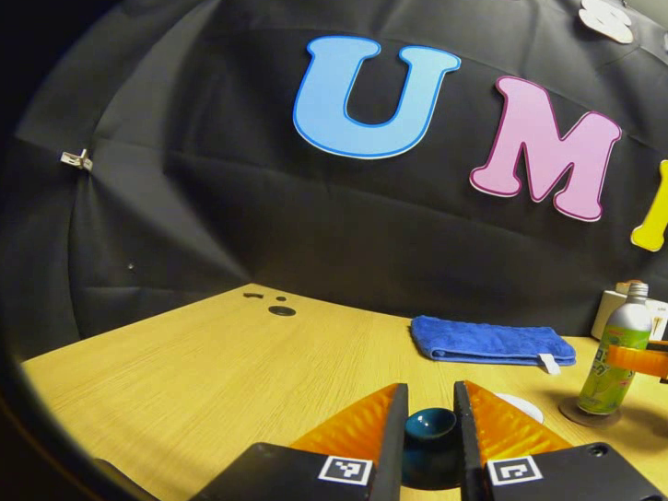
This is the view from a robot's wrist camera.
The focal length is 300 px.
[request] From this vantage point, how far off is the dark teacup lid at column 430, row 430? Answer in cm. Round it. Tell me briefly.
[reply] Approximately 10 cm.
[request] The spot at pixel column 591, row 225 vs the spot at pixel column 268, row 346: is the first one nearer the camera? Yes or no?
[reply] no
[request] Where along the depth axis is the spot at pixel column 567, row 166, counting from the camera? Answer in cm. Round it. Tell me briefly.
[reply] Roughly 51 cm from the viewpoint.
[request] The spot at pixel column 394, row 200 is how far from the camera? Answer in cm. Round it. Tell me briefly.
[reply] Maybe 61 cm.
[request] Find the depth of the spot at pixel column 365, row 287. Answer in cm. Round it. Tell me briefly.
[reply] About 68 cm.
